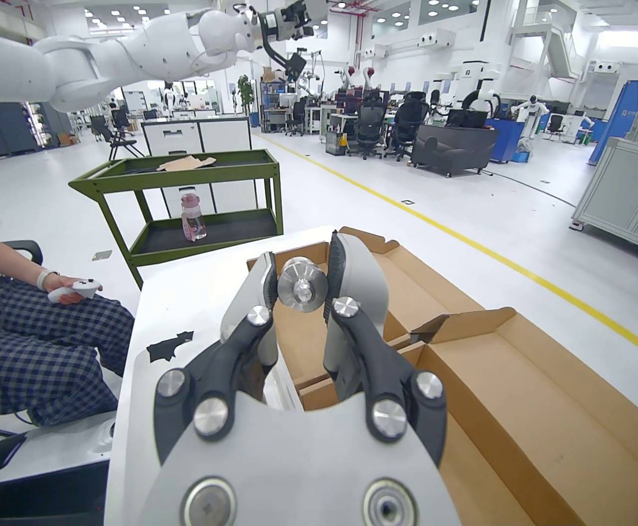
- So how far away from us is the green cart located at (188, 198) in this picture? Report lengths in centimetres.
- 109.4 cm
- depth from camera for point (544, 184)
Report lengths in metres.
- 2.919 m
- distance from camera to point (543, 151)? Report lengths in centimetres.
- 439.2 cm
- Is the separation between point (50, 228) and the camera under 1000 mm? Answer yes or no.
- No
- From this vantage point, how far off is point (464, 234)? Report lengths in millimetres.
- 1920 mm
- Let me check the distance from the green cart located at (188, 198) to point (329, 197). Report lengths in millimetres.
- 1735 mm
